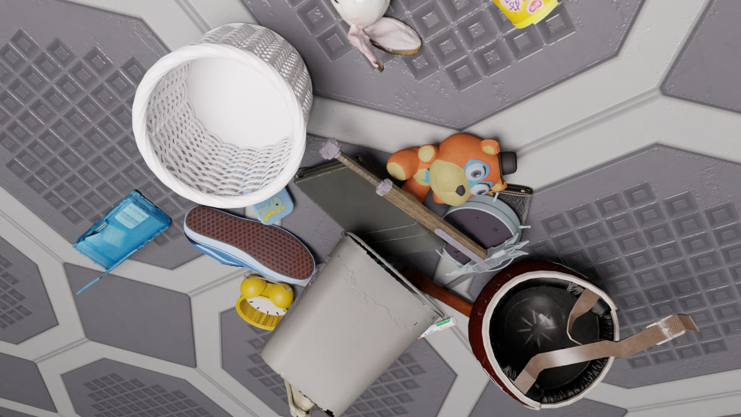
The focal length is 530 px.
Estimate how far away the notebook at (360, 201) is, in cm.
82.9
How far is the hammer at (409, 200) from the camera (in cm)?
74.3
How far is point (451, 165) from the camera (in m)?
0.704
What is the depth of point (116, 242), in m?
0.942
